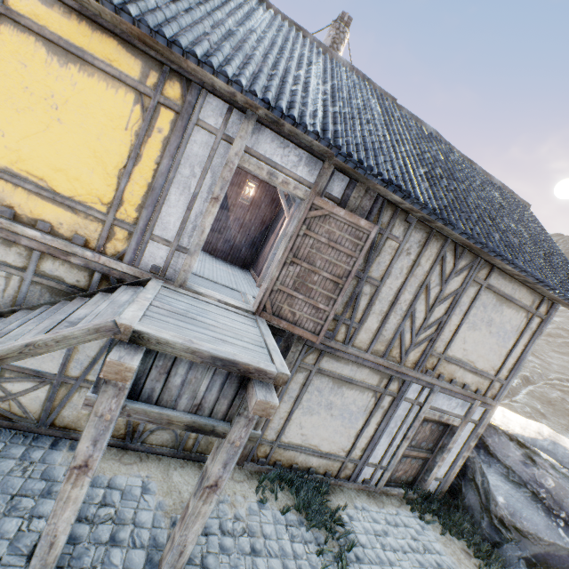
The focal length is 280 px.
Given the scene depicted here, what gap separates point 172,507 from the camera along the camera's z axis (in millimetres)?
4379

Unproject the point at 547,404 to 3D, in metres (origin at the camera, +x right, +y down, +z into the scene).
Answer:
(27.69, 12.60, 29.98)

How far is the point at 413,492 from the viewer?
7.07m

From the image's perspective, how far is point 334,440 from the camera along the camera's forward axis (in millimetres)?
6105

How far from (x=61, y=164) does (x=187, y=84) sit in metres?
1.98

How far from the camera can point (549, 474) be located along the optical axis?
677 centimetres

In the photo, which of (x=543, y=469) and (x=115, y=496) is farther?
(x=543, y=469)

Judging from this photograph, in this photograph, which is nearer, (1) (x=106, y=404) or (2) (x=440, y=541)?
(1) (x=106, y=404)

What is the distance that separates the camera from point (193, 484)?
4.89 metres

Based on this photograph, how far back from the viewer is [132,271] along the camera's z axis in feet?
13.9

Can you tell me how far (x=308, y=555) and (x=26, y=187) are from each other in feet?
22.5

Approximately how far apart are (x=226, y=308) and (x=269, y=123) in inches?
113

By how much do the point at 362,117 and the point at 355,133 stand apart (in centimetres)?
90

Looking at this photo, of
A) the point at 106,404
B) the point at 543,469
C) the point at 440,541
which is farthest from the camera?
the point at 543,469

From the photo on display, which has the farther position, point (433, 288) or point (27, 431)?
point (433, 288)

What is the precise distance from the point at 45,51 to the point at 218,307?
12.5 ft

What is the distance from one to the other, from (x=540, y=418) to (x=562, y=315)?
51.7 m

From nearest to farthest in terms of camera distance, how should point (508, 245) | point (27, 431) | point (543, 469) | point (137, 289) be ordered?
1. point (137, 289)
2. point (27, 431)
3. point (508, 245)
4. point (543, 469)

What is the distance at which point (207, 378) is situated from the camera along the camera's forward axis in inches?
120

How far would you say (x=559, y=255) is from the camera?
25.0ft

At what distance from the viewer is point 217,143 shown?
13.5ft

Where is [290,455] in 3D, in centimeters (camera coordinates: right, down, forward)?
(12, 356, 592)

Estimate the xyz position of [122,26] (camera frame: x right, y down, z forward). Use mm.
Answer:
(-1894, -3014, 3320)
